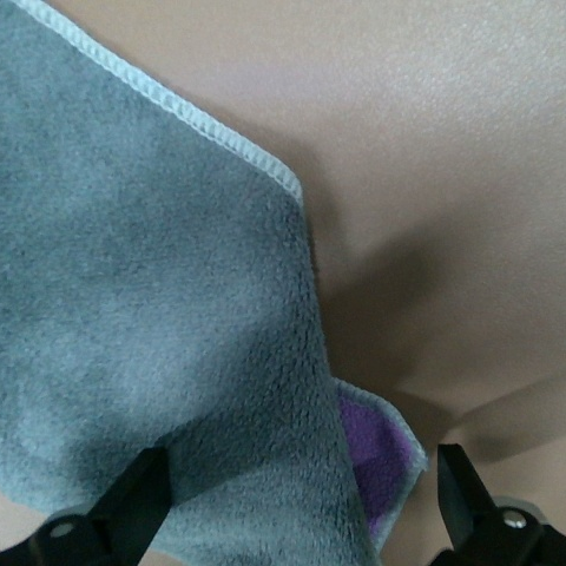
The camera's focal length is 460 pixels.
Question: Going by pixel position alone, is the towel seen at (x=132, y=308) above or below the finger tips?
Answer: above

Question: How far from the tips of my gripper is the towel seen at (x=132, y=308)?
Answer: around 7.7 cm

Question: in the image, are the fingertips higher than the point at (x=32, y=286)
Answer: no

